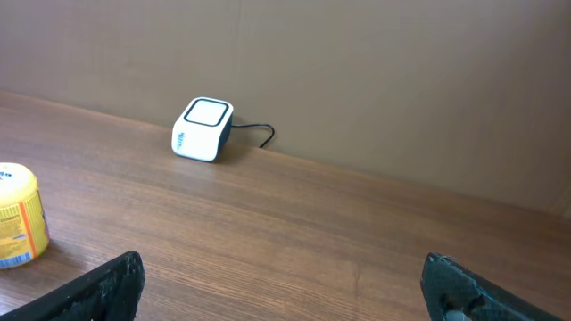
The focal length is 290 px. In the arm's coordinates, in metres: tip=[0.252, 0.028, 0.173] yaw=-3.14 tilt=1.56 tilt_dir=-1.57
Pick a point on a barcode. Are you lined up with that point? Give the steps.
Barcode: pixel (16, 262)
Going straight down, the gripper lands: below the image
Gap right in the image: about -0.231 m
Gap up in the image: about 0.135 m
Image right, in the arm's axes = (cos(yaw), sin(yaw)) = (cos(-3.14), sin(-3.14)) = (-1.000, -0.002)
Image up, in the arm's axes = (-sin(yaw), cos(yaw)) = (0.002, -1.000)
Move = gap right * image right + gap up * image up = -0.231 * (-1.000, -0.002) + 0.135 * (0.002, -1.000) = (0.231, -0.135) m
Target = tip + move = (0.252, 0.028) + (0.231, -0.135) = (0.483, -0.107) m
Length of the move = sqrt(0.231^2 + (-0.135)^2) = 0.268 m
Lined up (within 0.02 m)? 0.268 >= 0.02, so no
